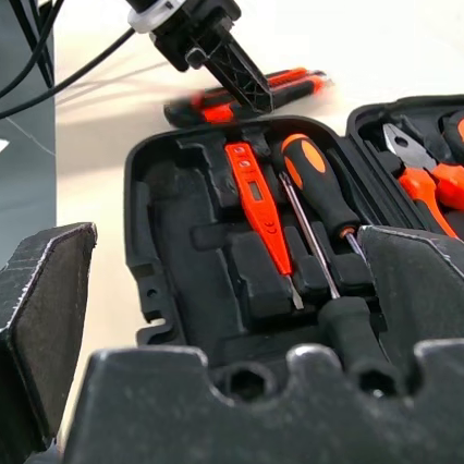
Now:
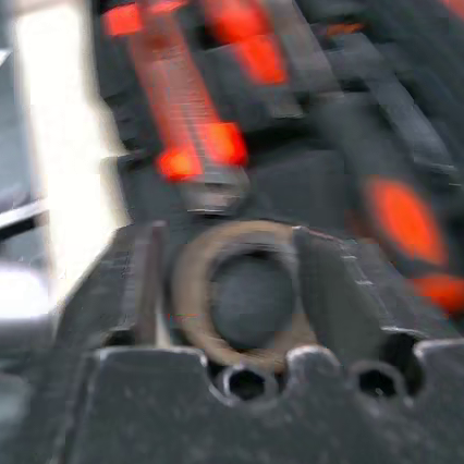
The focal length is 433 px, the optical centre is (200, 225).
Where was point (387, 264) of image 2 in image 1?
on the gripper
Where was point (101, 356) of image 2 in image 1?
on the gripper
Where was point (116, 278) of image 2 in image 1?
on the gripper
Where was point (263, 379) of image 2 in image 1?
on the gripper
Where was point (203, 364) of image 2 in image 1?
on the gripper
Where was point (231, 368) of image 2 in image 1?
on the gripper
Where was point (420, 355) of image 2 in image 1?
on the gripper
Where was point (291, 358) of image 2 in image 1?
on the gripper
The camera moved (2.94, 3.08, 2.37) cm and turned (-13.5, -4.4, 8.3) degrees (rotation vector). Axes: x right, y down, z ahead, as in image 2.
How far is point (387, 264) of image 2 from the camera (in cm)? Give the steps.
Same point in image 1: it moves with the camera, so can't triangulate
Depth ≈ 8.0 cm
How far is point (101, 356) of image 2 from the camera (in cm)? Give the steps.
Same point in image 1: it moves with the camera, so can't triangulate
Depth ≈ 6.1 cm
